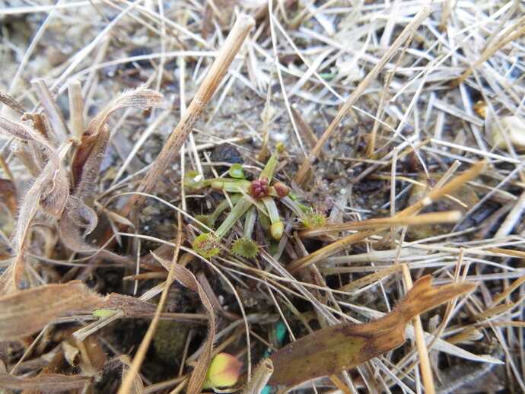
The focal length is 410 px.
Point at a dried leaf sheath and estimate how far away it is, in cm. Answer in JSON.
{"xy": [357, 336], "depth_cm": 5.5}
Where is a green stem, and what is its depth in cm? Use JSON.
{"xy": [233, 216], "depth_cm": 6.4}
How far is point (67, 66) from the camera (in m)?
0.085
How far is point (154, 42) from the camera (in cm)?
8.7
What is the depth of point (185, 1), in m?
0.087
